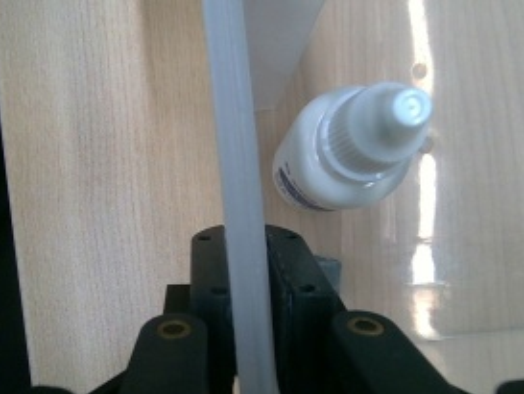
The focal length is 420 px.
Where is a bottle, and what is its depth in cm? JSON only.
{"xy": [348, 147], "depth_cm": 8.6}
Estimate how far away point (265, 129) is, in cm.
15.6
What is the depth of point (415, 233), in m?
0.16
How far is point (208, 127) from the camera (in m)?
0.16
